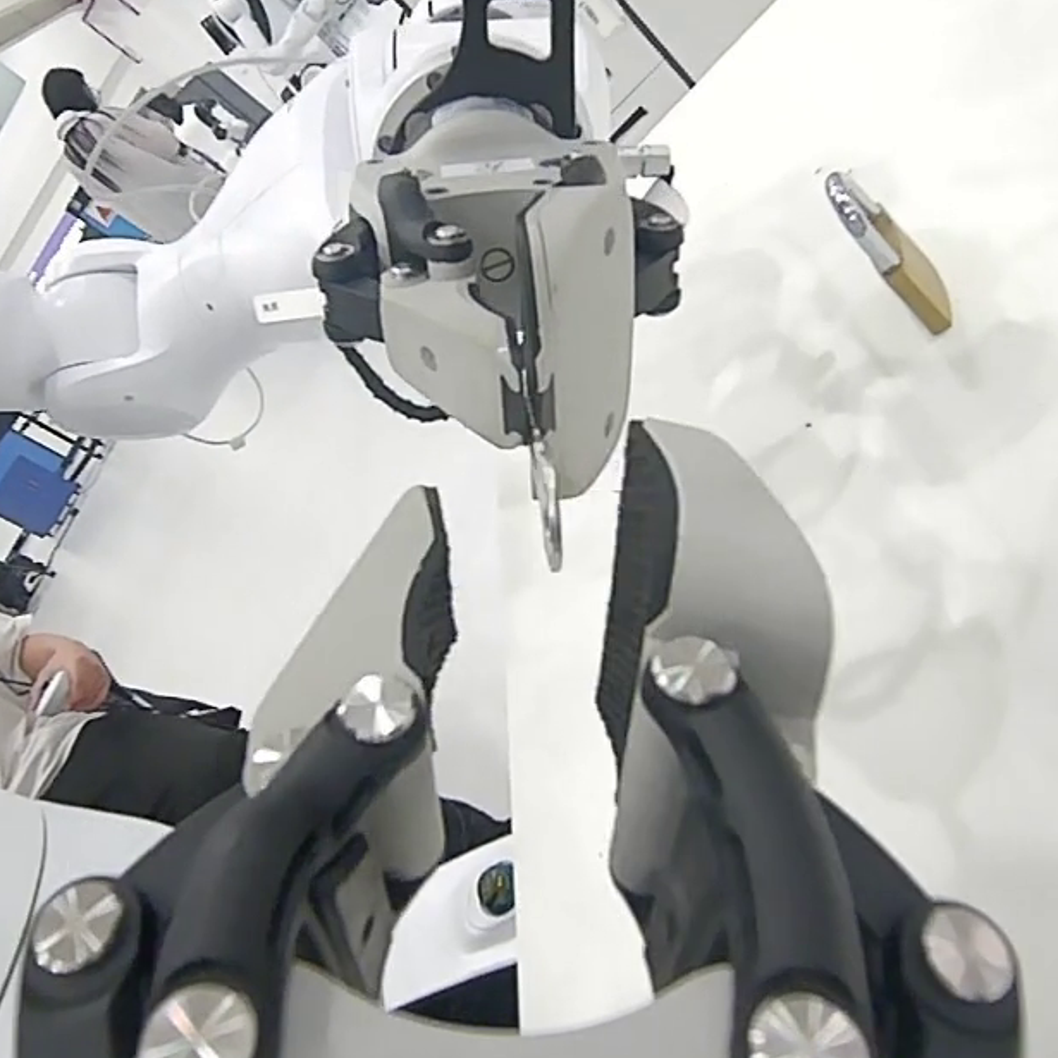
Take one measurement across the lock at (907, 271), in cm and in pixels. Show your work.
Actual size ≈ 6.9 cm
Edges: (833, 172), (949, 328)
Size in pixels = √((949 − 833)² + (328 − 172)²) = 194 px
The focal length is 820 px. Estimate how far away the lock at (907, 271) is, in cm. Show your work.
Distance = focal length × actual size / size in pixels = 820 × 6.9 / 194 = 29.2 cm
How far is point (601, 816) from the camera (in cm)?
30.5
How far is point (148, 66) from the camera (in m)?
5.66
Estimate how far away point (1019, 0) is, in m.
0.35
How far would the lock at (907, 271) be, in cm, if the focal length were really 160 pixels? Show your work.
Distance = focal length × actual size / size in pixels = 160 × 6.9 / 194 = 5.7 cm
